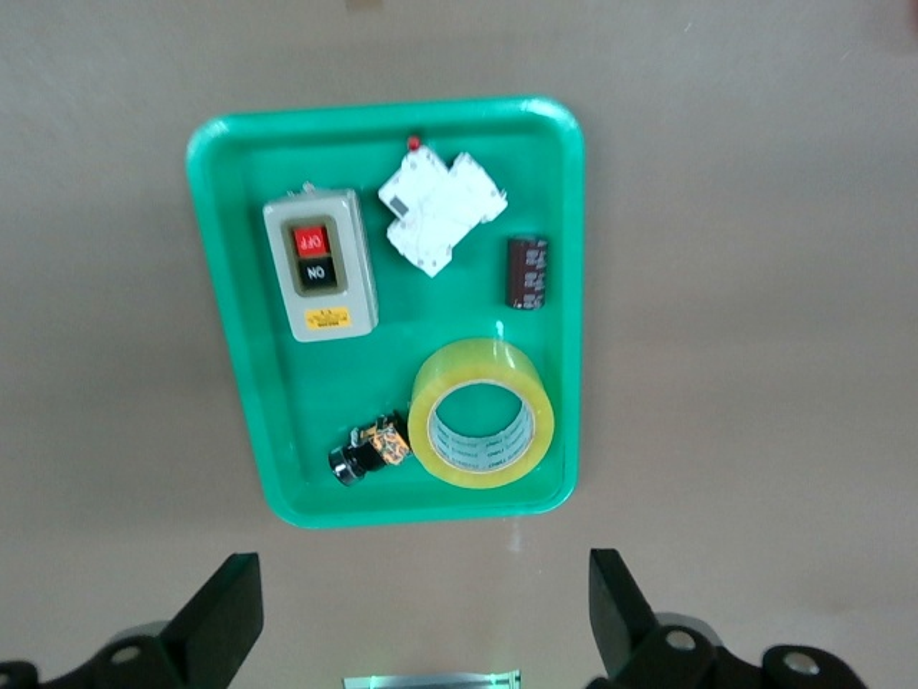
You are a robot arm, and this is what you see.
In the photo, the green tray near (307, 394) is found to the left of the gripper.
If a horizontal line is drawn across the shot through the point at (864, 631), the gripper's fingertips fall above it.
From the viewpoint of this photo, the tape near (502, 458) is 0.446 meters away.
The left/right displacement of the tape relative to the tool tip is 0.041 meters right.
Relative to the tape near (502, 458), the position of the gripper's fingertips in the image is lower.
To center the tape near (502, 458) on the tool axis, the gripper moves 0.041 meters right and 0.049 meters down.
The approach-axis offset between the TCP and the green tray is 0.298 meters.
